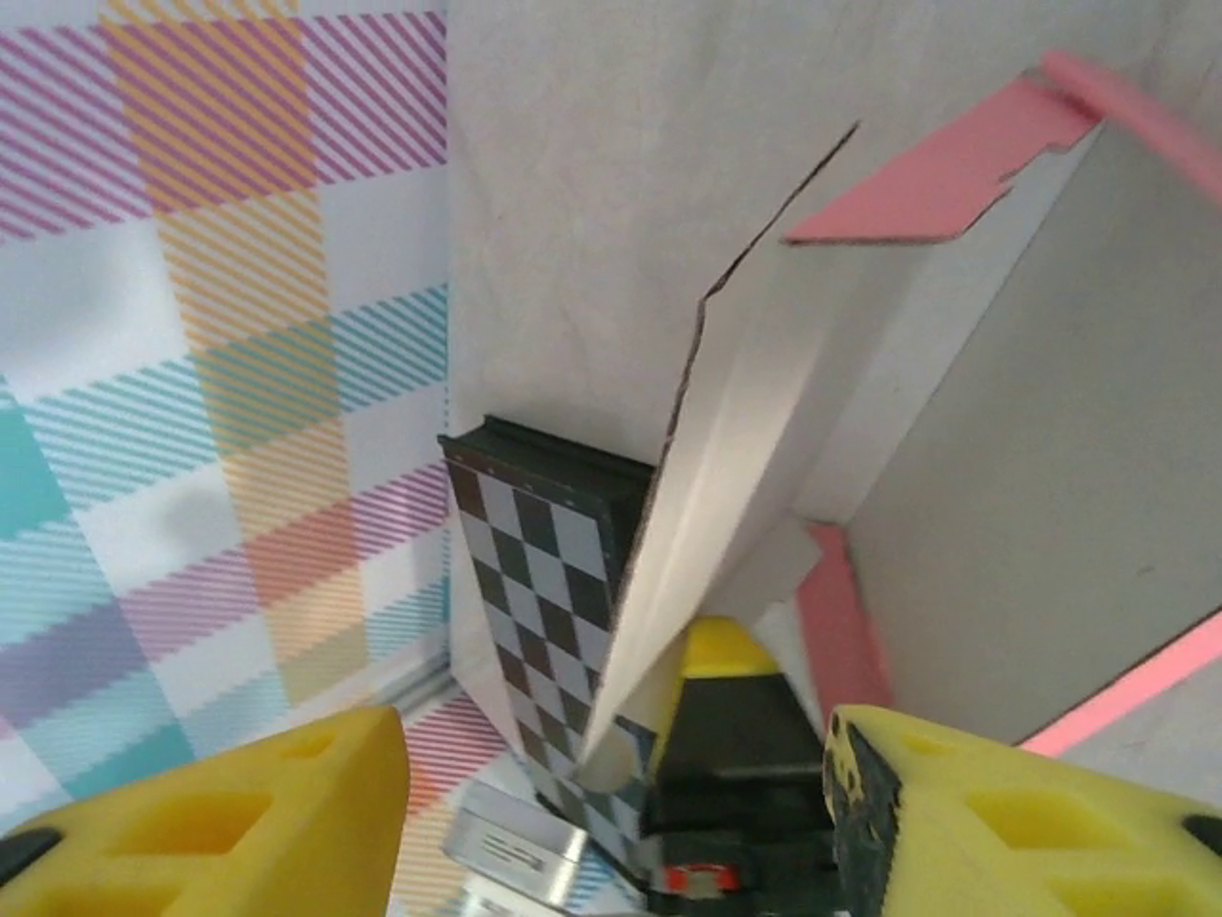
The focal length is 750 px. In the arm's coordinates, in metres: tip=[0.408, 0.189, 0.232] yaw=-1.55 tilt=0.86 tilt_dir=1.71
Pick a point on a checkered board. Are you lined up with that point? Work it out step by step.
Checkered board: pixel (548, 507)
Going straight down, the gripper lands at: (1181, 317)
Gap right in the picture ≈ -0.254 m
Gap up in the picture ≈ -0.175 m
Picture right, in the arm's axes = (cos(yaw), sin(yaw)) = (cos(-1.55), sin(-1.55)) = (0.021, -1.000)
Picture up, in the arm's axes = (-sin(yaw), cos(yaw)) = (1.000, 0.021)
Move = gap right × picture right + gap up × picture up = -0.254 × (0.021, -1.000) + (-0.175) × (1.000, 0.021) = (-0.180, 0.250) m
New position = tip + move = (0.408, 0.189) + (-0.180, 0.250) = (0.228, 0.439) m
Length of the move = √((-0.180)² + 0.250²) = 0.308 m
Lined up (within 0.02 m)? 0.308 ≥ 0.02, so no
